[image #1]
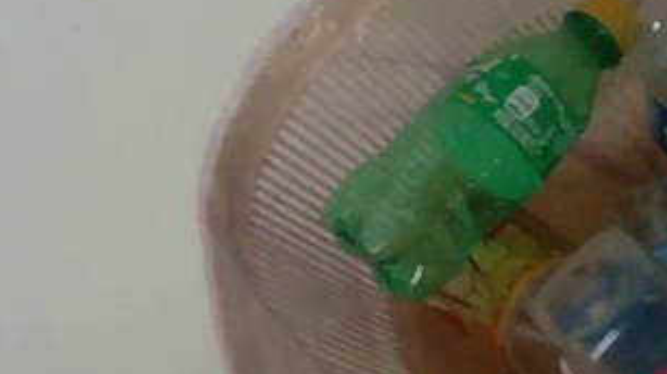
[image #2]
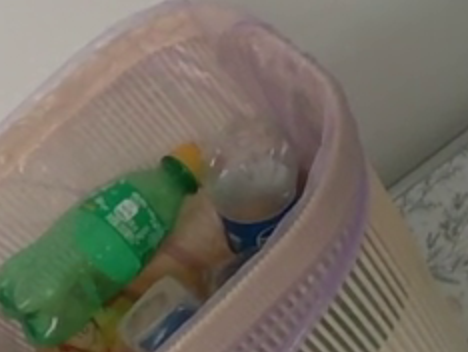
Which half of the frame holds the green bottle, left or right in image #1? right
